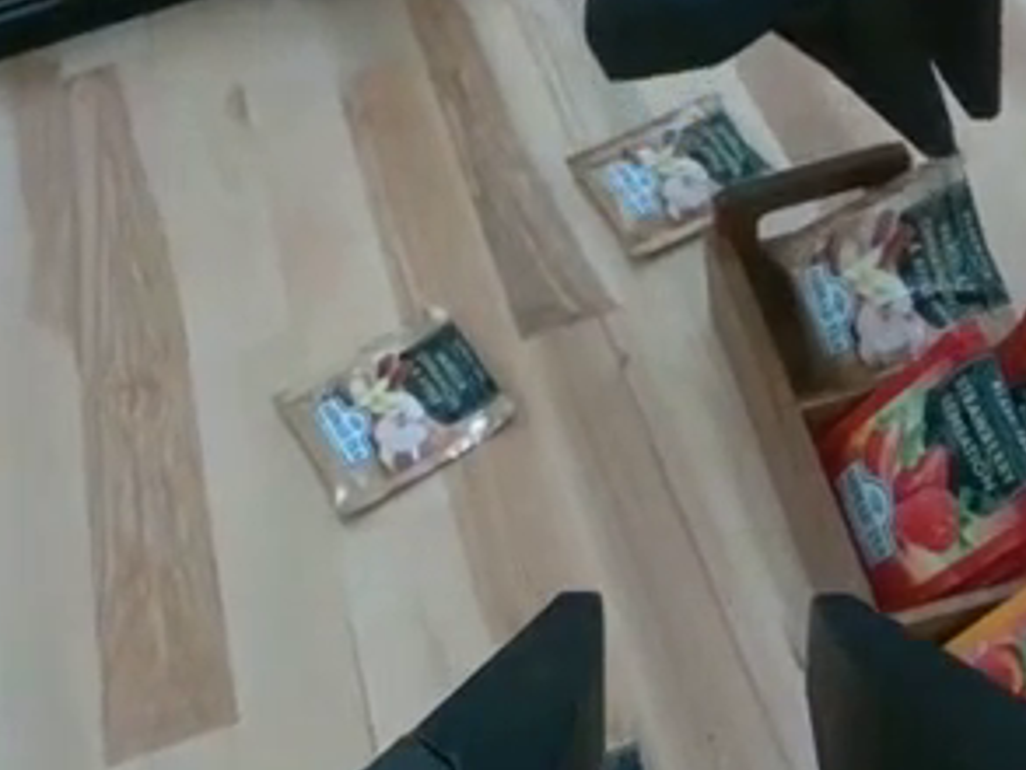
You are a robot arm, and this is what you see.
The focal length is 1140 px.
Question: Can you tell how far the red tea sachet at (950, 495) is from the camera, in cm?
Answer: 32.7 cm

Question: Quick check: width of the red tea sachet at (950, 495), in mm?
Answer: 61 mm

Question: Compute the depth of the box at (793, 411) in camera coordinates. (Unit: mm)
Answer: 358 mm

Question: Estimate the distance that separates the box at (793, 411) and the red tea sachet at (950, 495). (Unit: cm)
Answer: 5.6 cm

